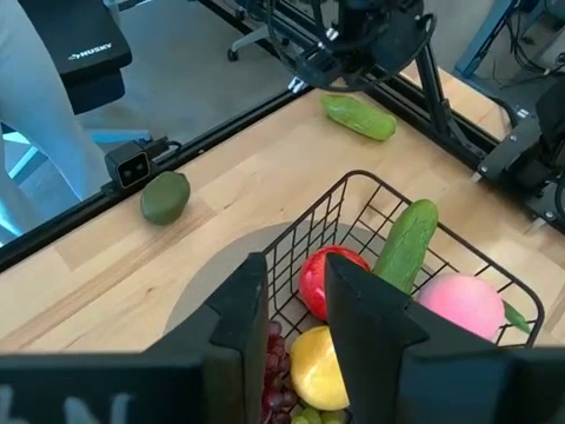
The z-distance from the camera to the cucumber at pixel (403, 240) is 373 mm.
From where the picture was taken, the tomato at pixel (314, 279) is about 404 mm away.
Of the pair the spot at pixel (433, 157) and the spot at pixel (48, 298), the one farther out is the spot at pixel (433, 157).
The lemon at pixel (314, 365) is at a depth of 356 mm.
